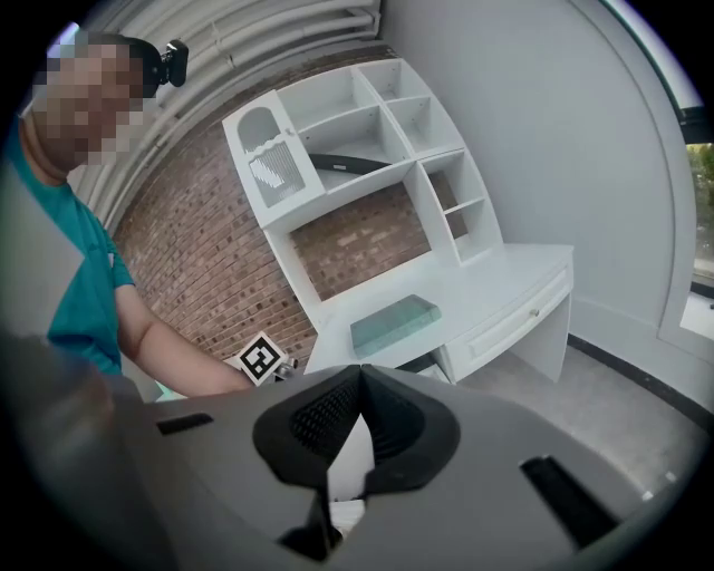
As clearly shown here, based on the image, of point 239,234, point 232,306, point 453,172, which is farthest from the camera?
point 232,306

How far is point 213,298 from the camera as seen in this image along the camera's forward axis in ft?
3.163

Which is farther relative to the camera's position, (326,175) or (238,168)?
(326,175)

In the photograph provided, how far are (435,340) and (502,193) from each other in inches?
42.15

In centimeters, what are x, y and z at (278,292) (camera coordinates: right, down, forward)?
(-51.1, 4.1, 98.6)

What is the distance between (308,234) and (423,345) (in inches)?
32.66

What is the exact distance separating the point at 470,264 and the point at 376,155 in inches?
29.30

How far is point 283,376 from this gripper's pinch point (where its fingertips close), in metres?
0.194

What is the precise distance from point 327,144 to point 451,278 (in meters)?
0.875

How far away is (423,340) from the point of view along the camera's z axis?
1.296 ft

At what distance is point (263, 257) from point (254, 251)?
0.070 meters

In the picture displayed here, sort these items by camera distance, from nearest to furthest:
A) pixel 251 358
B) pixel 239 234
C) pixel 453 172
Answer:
pixel 251 358 < pixel 453 172 < pixel 239 234

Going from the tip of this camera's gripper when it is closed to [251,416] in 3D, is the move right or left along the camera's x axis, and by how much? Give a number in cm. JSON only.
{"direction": "left", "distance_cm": 2.9}

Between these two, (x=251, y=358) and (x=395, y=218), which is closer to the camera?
(x=251, y=358)

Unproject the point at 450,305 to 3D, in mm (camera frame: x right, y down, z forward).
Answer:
(273, 58, 484)

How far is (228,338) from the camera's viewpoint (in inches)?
40.51

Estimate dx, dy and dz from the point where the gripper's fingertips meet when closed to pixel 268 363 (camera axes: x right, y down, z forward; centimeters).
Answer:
(-13.7, 6.6, 12.4)

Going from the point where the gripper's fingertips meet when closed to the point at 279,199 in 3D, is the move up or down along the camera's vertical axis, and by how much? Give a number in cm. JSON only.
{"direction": "up", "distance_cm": 39.4}

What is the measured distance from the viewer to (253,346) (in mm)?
242

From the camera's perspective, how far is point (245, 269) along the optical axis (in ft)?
3.089

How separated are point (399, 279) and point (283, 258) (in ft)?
1.941

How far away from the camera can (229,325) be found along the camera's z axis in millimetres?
1009

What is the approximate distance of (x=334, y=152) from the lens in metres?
0.773

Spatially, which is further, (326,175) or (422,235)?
(422,235)

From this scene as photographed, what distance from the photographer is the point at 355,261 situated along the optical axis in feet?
3.190

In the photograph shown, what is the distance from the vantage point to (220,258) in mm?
915

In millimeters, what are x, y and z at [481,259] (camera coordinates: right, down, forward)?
(548, -122, 674)
